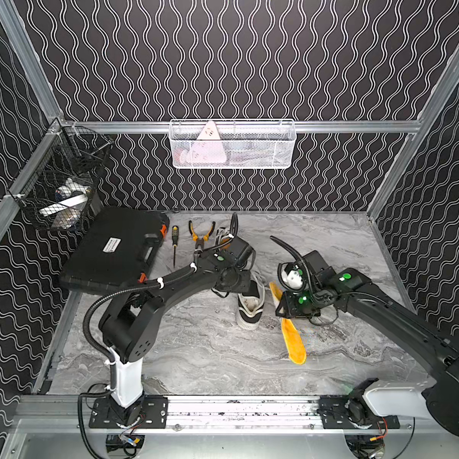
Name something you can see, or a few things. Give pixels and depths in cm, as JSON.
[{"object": "black yellow screwdriver", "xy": [175, 228], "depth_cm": 113.5}, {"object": "black plastic tool case", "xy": [114, 254], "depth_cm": 102.0}]
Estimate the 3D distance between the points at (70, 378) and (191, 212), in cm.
74.7
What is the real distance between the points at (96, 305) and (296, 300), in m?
0.461
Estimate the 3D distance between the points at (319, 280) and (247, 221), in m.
0.608
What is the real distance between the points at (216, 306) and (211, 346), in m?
0.132
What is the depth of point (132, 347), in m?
0.487
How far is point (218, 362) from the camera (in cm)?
84.5
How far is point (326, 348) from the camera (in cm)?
87.3
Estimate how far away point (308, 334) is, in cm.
90.0
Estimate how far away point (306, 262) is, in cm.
64.2
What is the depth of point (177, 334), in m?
0.896
